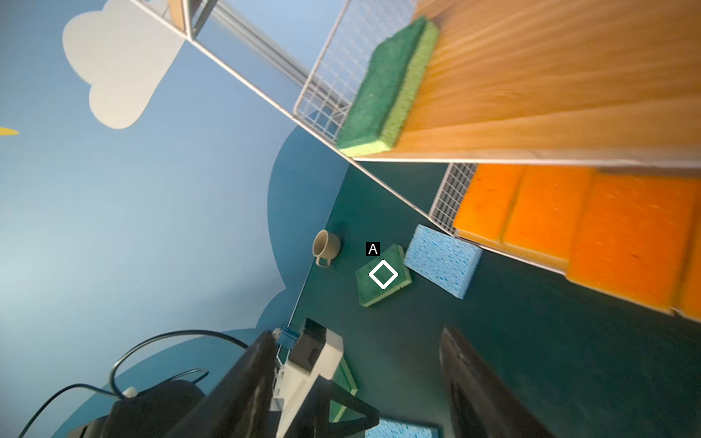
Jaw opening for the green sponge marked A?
78mm
